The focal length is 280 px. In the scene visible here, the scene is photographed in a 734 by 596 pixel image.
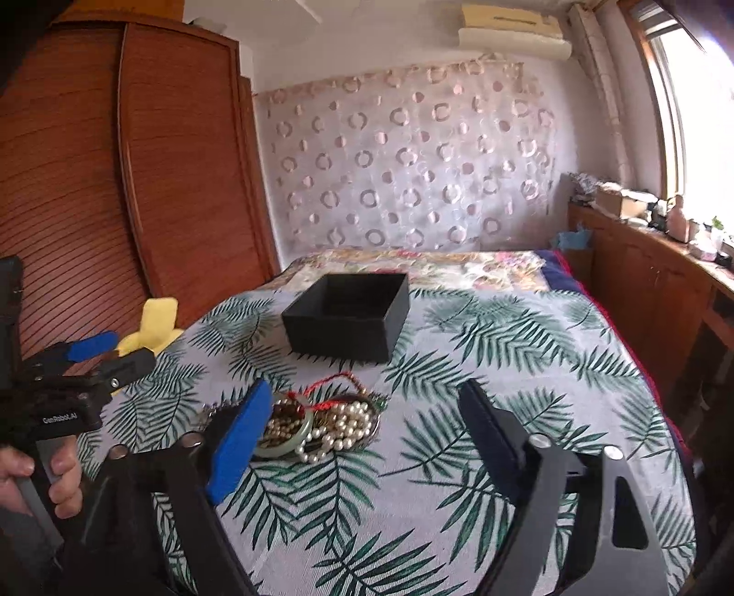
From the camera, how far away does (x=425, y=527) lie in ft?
0.471

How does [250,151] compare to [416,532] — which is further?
[250,151]

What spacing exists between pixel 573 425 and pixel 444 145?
2.081 meters

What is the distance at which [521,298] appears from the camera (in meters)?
0.390

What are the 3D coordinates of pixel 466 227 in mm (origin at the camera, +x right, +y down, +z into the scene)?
(777, -630, 2013)

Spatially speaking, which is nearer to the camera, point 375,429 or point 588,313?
point 375,429

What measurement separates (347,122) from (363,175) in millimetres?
457

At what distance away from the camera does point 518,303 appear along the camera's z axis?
0.378 m

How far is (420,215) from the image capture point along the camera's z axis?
206.1 centimetres

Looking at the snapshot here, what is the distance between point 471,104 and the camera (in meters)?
1.540

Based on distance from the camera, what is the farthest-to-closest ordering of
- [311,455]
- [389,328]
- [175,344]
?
[175,344] → [389,328] → [311,455]

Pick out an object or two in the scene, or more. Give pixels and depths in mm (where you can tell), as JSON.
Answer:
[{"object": "leaf-print bedspread", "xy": [504, 348], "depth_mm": 297}, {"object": "pearl necklace", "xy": [341, 428]}]

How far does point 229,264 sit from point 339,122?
1.460 metres

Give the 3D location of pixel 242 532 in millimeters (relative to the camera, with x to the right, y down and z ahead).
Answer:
(-91, 164, 145)

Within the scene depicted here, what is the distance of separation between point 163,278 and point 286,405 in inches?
35.71

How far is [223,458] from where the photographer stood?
0.220 feet

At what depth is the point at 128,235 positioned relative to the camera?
684 mm

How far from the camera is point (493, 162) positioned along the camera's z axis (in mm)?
1712
